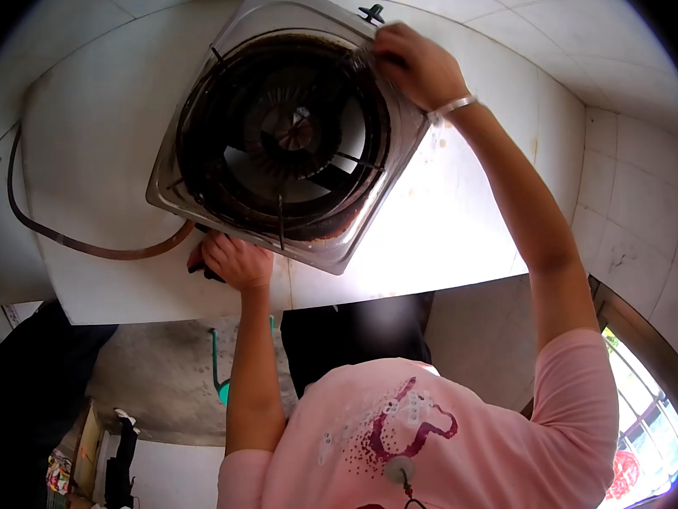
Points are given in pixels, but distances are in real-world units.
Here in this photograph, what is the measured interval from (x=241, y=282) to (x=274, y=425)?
0.776ft

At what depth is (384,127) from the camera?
11.49 inches

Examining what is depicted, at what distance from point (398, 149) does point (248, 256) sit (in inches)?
10.53

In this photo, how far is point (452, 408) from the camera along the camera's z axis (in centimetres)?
20.8

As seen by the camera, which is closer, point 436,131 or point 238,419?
point 238,419

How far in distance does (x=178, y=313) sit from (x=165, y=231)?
18.8 centimetres

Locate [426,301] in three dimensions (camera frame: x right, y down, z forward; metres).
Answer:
(0.551, 0.291, 1.567)

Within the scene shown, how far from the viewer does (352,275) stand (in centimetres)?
50.5

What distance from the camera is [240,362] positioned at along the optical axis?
1.040 feet

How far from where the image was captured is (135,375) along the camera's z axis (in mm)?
1406

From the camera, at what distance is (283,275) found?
0.465 m

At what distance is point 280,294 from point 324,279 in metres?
0.089

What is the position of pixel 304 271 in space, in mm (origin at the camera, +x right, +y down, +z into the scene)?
(-62, 30, 471)

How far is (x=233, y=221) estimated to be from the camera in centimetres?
28.9

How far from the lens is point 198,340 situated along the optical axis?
4.570ft

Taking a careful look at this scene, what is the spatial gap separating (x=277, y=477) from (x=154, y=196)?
334mm

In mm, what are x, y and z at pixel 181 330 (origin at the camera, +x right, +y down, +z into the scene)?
(-947, 448, 1321)

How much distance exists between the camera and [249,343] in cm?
33.9

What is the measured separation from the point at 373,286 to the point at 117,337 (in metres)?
1.849
